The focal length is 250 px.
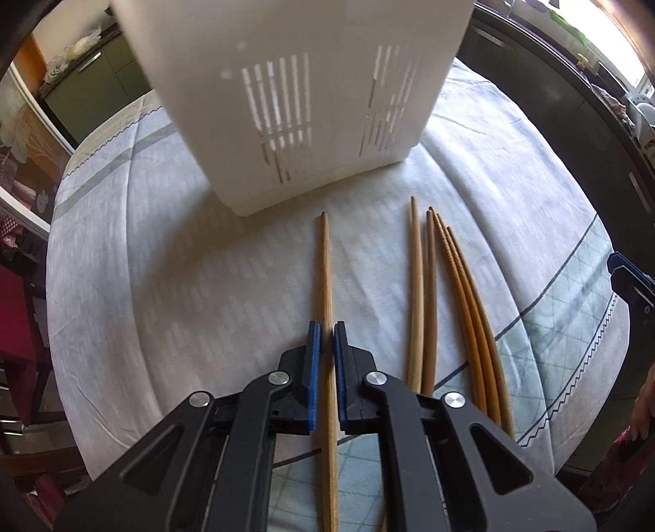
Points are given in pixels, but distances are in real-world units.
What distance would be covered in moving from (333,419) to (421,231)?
122 mm

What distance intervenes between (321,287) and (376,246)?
1.60 inches

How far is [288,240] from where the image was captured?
0.147 meters

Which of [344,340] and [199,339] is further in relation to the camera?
[199,339]

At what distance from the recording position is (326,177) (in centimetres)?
14.8

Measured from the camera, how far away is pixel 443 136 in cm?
17.8

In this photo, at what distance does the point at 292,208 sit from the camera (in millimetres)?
153

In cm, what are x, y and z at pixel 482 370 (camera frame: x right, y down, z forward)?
(9.4, 6.2, 12.1)

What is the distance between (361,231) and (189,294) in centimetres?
11.1

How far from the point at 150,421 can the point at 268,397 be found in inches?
4.65

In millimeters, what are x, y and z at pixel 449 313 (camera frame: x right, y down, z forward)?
(73, 27, 134)

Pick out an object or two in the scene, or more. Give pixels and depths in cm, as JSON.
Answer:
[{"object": "white slotted utensil holder", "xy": [303, 94], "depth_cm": 8.3}]

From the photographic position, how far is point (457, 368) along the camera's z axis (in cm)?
12.4

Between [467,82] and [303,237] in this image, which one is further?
[467,82]

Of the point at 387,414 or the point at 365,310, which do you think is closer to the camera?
the point at 387,414

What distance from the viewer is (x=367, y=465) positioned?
0.352 feet

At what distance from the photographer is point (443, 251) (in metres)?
0.146

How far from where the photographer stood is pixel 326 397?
0.119m
